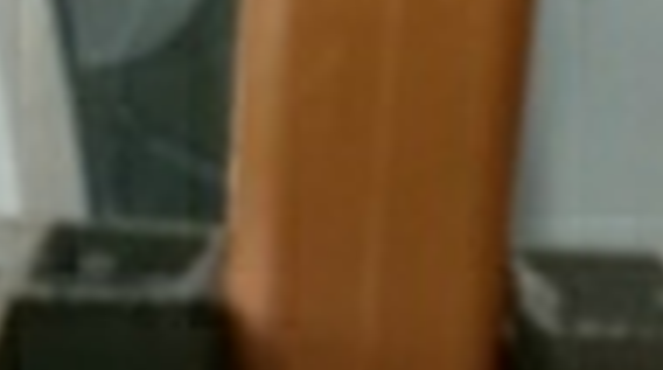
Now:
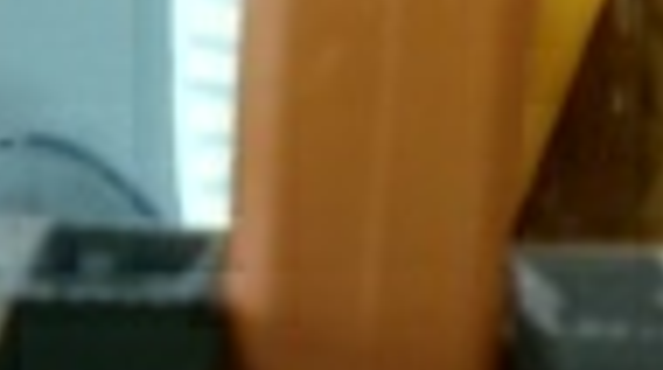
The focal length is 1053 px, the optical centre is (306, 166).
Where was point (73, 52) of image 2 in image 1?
out of view
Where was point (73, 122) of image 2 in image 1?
out of view
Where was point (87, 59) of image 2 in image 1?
out of view
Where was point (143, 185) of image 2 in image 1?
out of view
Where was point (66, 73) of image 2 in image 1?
out of view
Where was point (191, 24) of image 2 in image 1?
out of view
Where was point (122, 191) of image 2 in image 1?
out of view
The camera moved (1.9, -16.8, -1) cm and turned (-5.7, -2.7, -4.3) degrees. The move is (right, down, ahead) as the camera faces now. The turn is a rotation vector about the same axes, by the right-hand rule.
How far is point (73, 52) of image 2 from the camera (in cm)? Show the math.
Match in image 1: out of view, so can't triangulate
Estimated depth ≈ 27.5 cm
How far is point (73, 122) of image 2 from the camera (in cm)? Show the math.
Match in image 1: out of view, so can't triangulate
Estimated depth ≈ 27.9 cm
